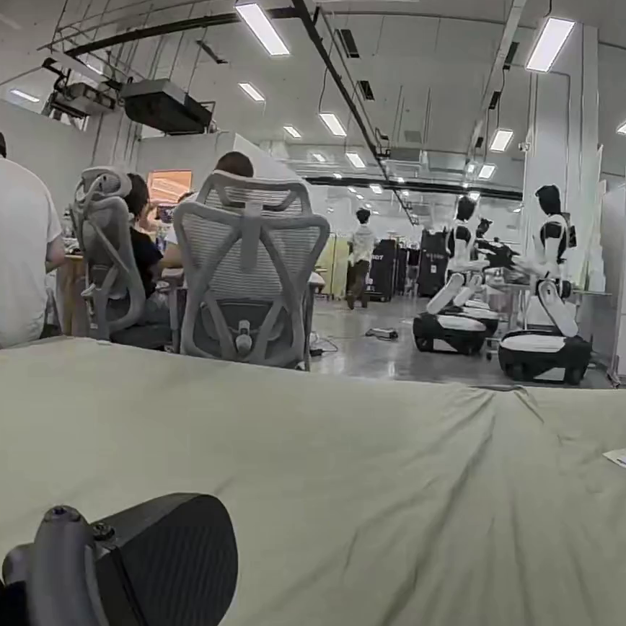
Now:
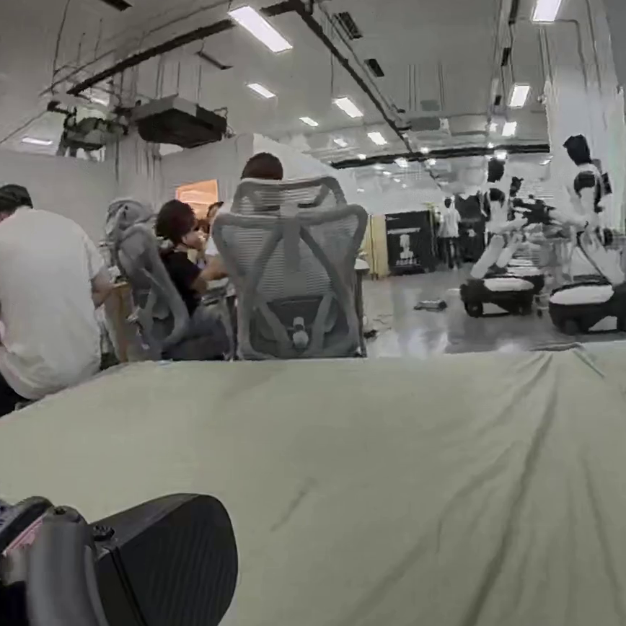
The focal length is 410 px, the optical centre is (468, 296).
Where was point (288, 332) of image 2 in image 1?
[232, 334]
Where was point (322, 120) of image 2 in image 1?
[305, 132]
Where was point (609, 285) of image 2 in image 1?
[561, 337]
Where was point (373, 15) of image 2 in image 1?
[373, 37]
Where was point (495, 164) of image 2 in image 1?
[466, 204]
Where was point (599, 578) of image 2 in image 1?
[514, 619]
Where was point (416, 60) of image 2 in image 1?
[407, 90]
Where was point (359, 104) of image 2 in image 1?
[344, 123]
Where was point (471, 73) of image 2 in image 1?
[458, 111]
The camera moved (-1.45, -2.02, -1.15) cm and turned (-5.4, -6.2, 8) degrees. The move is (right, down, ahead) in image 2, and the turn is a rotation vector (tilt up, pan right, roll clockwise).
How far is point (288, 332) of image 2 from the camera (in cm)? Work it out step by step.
In image 1: (232, 334)
Lens distortion: too large to triangulate
Depth by eye ≈ 130.7 cm
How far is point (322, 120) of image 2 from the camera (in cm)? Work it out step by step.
In image 1: (305, 132)
Lens distortion: too large to triangulate
Depth by eye ≈ 703.0 cm
